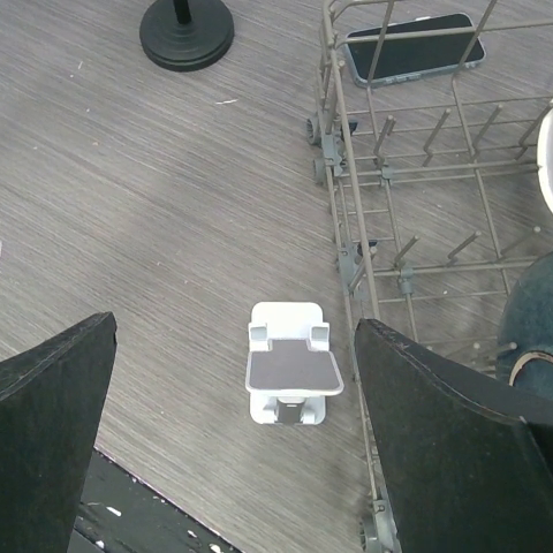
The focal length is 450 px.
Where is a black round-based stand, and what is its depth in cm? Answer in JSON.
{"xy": [187, 35], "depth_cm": 51.7}
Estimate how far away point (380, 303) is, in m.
0.427
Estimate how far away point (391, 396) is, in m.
0.115
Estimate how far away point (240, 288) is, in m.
0.439
